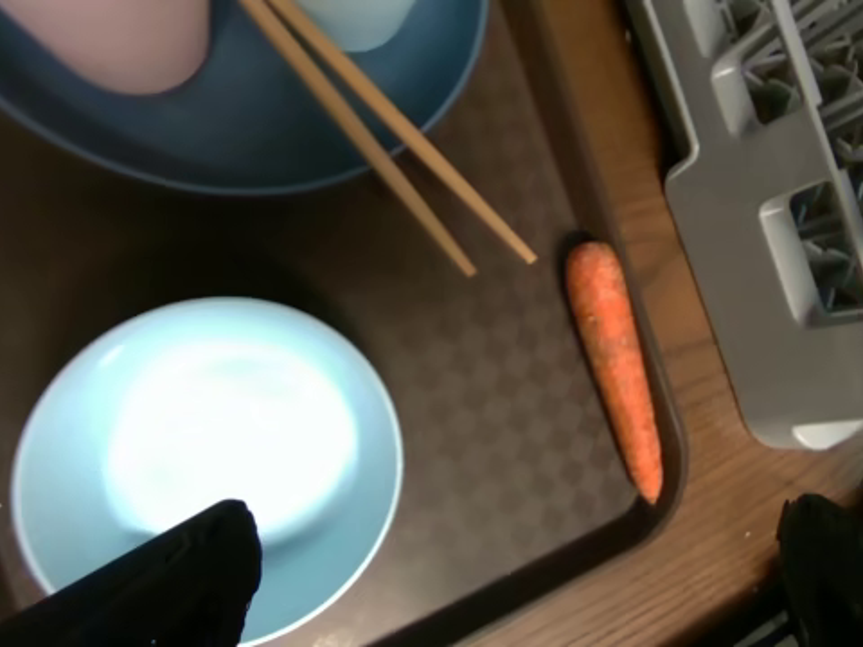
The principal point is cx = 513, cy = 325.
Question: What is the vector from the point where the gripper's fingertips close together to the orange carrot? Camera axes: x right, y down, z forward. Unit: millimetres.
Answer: (39, -52, 182)

